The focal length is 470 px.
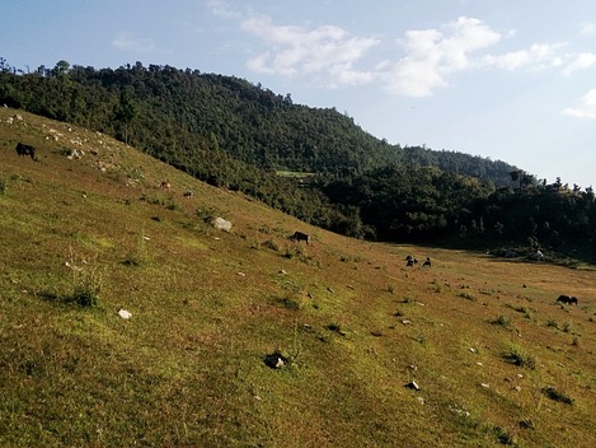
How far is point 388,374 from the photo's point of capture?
51.0 ft

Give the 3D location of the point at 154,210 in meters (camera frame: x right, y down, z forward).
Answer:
(-10.31, -0.95, 34.13)

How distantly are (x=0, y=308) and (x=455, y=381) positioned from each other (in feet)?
46.8

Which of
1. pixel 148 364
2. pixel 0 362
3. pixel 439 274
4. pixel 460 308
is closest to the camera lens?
pixel 0 362

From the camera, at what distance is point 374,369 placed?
1562cm

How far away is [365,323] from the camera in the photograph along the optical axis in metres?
20.9

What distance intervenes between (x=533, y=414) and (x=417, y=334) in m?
6.59

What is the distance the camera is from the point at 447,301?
3419 centimetres

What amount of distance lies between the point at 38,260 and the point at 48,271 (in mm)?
1057

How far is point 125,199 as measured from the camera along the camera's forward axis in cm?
3542

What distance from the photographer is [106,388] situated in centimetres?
1024

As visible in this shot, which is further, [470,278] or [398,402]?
[470,278]

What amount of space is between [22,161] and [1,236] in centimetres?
3589

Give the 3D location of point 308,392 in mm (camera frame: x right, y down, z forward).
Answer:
(286, 4590, 12793)

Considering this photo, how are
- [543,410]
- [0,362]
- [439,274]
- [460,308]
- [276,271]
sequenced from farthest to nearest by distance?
[439,274] > [460,308] > [276,271] > [543,410] > [0,362]

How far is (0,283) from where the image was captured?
1311 centimetres

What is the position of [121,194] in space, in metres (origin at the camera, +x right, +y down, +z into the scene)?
(-14.61, -2.46, 39.38)

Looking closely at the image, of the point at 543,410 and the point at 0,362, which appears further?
the point at 543,410

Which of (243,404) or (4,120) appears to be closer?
(243,404)

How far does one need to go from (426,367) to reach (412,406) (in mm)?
3961

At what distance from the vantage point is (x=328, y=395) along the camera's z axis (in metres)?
13.0

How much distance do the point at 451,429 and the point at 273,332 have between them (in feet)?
21.1

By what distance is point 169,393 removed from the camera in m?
10.8
